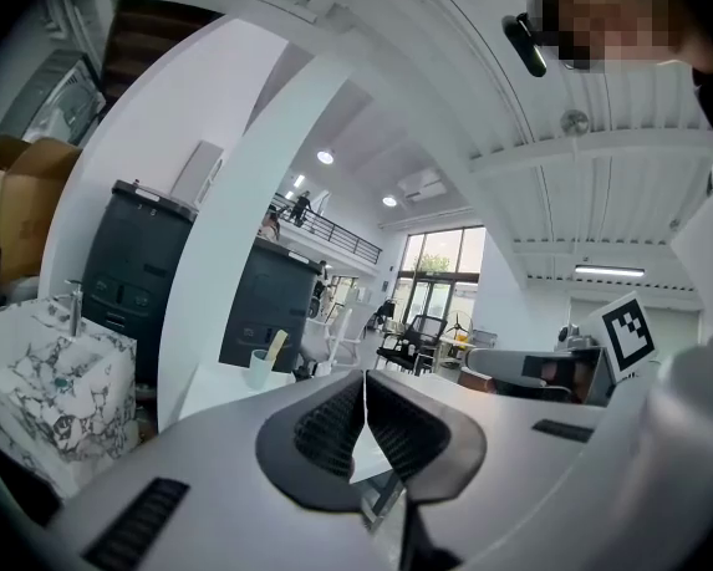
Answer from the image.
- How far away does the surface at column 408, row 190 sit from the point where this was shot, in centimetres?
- About 561.5 centimetres.
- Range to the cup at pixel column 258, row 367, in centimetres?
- Depth: 53.3 centimetres.
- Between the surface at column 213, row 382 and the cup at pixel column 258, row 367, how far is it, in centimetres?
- roughly 14.7 centimetres
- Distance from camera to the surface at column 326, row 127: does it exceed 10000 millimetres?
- No.
